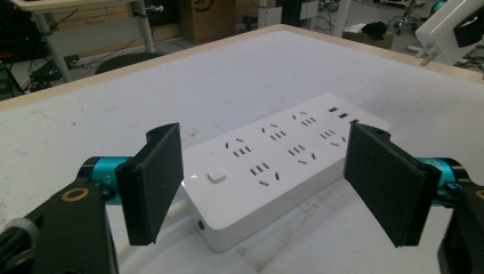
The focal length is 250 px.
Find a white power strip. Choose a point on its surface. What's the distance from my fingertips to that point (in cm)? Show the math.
Where the fingertips would meet: pixel (263, 153), depth ≈ 11.4 cm
White power strip: pixel (263, 167), depth ≈ 20.5 cm
Forward = object depth - fingertip depth = 20.5 - 11.4 = 9.1 cm
Right of the fingertips ≈ 0.8 cm
Down from the fingertips ≈ 1.8 cm
Distance = √(forward² + right² + down²) = √(9.1² + 0.8² + 1.8²) = 9.3 cm
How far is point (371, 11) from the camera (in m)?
3.170
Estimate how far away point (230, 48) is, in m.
0.518
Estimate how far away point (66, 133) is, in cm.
28.4
